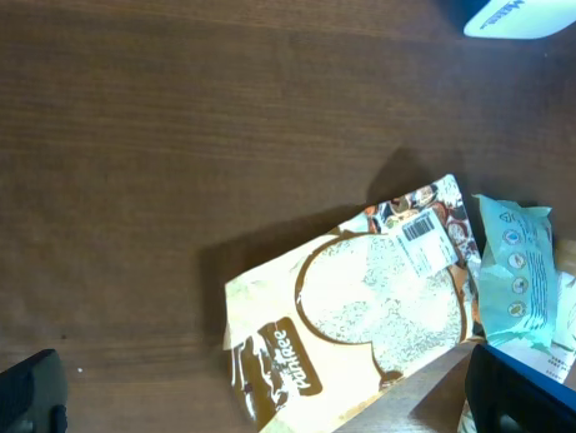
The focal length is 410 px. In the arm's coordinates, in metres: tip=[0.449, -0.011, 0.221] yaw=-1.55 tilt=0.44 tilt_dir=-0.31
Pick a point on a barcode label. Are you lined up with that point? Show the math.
Barcode label: at (421, 225)
Spot straight below the gripper: (222, 257)
Offset right in the picture ≈ 0.161 m
Offset up in the picture ≈ 0.027 m
Picture right, in the arm's axes = (cos(yaw), sin(yaw)) = (cos(-1.55), sin(-1.55)) = (0.021, -1.000)
Picture up, in the arm's axes = (-sin(yaw), cos(yaw)) = (1.000, 0.021)
Move = offset right × picture right + offset up × picture up = 0.161 × (0.021, -1.000) + 0.027 × (1.000, 0.021) = (0.030, -0.160) m
Goal = tip + move = (0.449, -0.011) + (0.030, -0.160) = (0.479, -0.171) m
Distance to move = √(0.030² + (-0.160)²) = 0.163 m
Lined up (within 0.02 m)? 0.163 ≥ 0.02, so no
